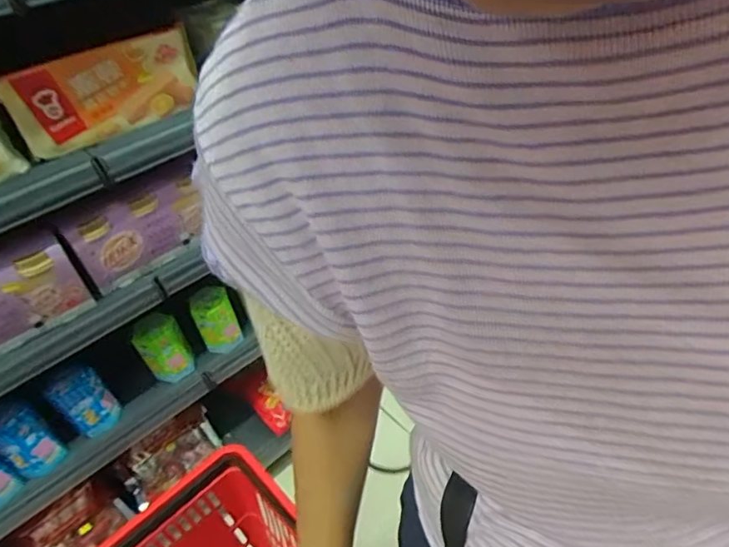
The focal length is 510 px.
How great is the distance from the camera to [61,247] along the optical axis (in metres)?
0.753

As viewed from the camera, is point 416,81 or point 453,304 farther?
point 453,304

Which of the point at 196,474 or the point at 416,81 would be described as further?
the point at 196,474

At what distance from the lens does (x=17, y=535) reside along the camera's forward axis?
965mm

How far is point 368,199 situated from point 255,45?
0.244 feet

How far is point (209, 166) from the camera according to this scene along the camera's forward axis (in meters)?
0.229

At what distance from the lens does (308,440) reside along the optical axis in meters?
0.416

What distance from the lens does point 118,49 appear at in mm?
723

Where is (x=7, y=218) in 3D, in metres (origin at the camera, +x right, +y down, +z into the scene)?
(-0.473, -0.073, 0.676)

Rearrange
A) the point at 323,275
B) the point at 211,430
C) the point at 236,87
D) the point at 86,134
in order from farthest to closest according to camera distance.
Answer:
1. the point at 211,430
2. the point at 86,134
3. the point at 323,275
4. the point at 236,87

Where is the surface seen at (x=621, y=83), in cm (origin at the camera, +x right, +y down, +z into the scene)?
(7.7, -5.7, 15.1)

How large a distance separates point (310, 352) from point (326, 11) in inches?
8.22

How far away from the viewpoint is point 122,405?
98.2 cm

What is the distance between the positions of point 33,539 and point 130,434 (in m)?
0.288

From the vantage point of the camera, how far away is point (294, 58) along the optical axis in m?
0.192

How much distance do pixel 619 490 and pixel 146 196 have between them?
0.759 m

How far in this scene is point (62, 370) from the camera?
83.2cm

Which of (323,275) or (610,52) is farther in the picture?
(323,275)

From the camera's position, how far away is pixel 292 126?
0.200m

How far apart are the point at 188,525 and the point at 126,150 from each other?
0.526 m

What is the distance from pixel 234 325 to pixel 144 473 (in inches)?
15.69

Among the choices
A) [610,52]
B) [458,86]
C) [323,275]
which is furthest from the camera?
[323,275]

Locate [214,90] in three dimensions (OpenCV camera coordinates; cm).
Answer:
(-6.2, -7.6, 21.0)
